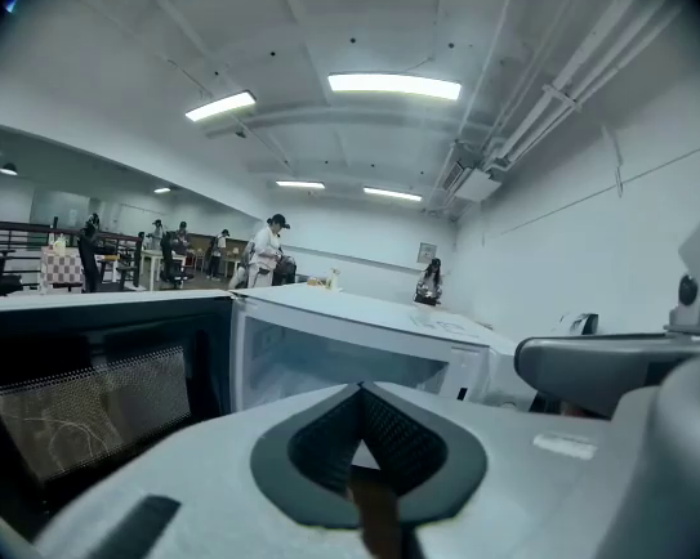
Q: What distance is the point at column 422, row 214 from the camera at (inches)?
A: about 193.8 in
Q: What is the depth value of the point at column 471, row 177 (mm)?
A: about 2558 mm
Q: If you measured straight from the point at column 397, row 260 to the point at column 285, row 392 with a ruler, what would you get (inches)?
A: about 192.0 in
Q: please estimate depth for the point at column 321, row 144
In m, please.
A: about 3.460 m
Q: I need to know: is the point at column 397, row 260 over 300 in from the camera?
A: no
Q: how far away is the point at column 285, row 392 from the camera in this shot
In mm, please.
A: about 349 mm
